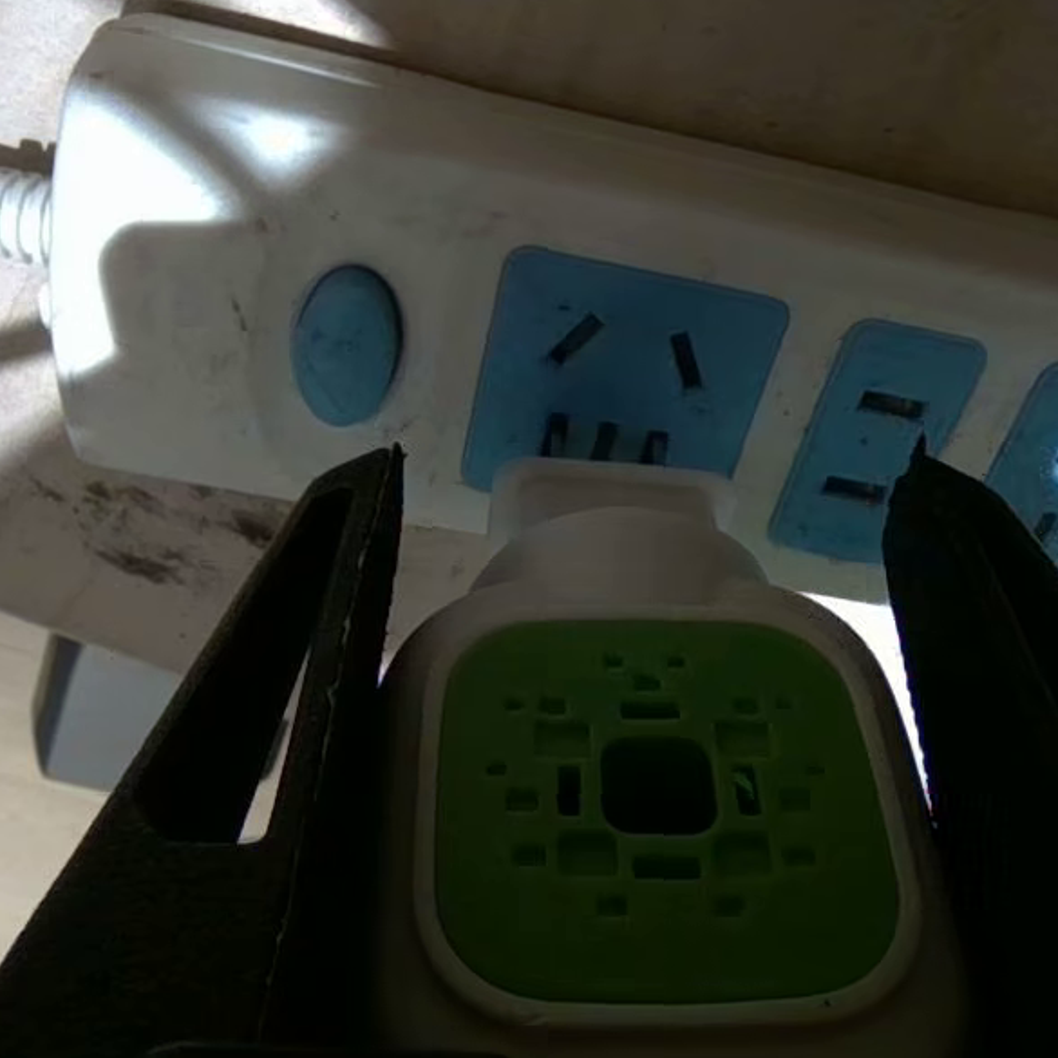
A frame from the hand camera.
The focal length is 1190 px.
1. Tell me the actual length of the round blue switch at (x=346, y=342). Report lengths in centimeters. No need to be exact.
2 centimeters
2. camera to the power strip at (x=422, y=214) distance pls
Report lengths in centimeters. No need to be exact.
13 centimeters
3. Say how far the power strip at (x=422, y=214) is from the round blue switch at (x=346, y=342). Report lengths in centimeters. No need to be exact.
2 centimeters
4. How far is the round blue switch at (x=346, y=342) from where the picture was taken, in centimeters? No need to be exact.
14 centimeters
